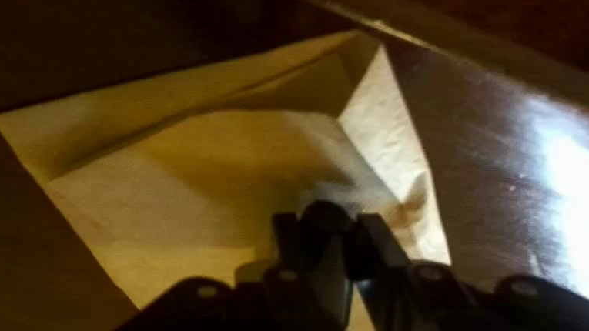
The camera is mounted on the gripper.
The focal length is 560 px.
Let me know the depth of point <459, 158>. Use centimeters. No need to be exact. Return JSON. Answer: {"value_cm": 17}
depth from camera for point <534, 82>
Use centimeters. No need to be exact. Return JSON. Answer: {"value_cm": 15}
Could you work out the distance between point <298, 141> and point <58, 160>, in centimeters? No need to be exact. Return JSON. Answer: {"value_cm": 7}
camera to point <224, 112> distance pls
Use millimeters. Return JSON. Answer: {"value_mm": 142}
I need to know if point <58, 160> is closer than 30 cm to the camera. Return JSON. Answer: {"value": true}
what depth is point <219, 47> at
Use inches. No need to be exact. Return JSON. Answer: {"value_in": 5}
